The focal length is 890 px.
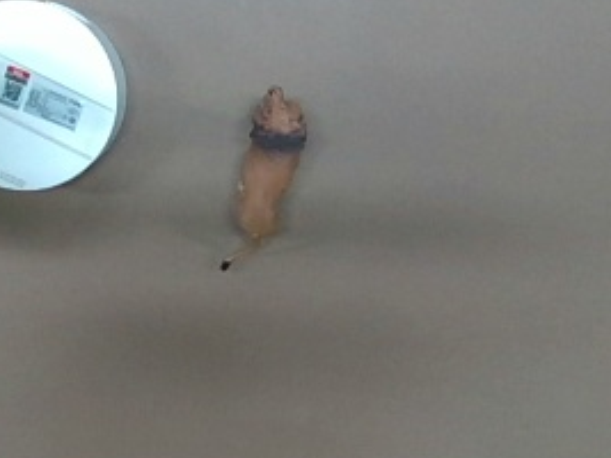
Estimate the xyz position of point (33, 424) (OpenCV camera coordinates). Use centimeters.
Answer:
(-18.9, 13.5, 60.9)

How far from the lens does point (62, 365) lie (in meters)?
0.60

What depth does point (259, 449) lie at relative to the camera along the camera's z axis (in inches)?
24.42

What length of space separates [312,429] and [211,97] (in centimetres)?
23.6

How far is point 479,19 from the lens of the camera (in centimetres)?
55.9

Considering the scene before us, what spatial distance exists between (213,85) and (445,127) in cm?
15.0

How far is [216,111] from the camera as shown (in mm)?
565

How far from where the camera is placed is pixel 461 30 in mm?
560

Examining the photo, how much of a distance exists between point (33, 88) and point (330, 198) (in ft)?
0.66

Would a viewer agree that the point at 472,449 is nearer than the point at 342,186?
No

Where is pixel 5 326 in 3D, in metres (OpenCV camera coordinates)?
(-0.204, 0.066, 0.592)

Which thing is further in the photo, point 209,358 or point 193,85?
point 209,358

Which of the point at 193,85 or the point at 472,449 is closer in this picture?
the point at 193,85

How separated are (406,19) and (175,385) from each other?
0.29 metres

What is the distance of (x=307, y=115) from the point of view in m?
0.57

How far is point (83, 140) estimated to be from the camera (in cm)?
53.6

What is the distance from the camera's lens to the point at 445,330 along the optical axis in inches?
23.86

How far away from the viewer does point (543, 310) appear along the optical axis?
1.987 feet

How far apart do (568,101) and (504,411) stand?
0.21 m

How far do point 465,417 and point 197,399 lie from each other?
182mm

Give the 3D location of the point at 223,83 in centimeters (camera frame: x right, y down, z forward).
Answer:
(-5.3, -9.3, 56.1)
